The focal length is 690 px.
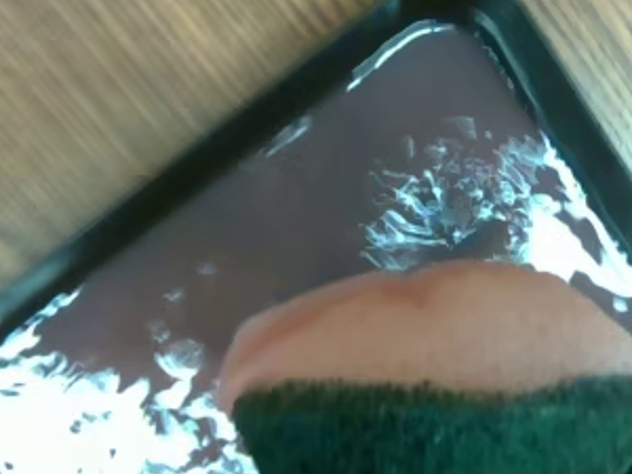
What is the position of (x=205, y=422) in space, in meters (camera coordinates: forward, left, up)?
(0.254, 0.039, -0.067)

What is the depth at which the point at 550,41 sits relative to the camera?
8.88 inches

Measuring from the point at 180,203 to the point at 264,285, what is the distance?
0.128 feet

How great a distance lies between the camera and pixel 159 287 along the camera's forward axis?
0.817ft

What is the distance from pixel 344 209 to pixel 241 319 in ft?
0.17

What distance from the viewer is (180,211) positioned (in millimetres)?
244

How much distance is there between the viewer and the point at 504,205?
231mm

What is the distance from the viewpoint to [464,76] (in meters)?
0.23

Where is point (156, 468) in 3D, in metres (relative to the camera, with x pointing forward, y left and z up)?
(0.259, 0.057, -0.085)

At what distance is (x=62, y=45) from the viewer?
0.24 meters

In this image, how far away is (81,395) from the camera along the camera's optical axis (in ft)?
0.84

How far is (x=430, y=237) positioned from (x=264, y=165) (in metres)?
0.06

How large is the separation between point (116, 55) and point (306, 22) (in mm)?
63

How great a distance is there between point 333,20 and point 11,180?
4.76 inches

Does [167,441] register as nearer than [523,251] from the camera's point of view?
No

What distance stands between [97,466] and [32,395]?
34 millimetres

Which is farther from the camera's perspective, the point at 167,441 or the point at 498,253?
the point at 167,441

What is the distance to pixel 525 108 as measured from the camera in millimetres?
226

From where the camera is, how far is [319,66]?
0.756ft

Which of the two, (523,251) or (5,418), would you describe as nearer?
(523,251)

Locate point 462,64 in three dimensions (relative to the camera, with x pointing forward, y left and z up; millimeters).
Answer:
(227, -49, 57)
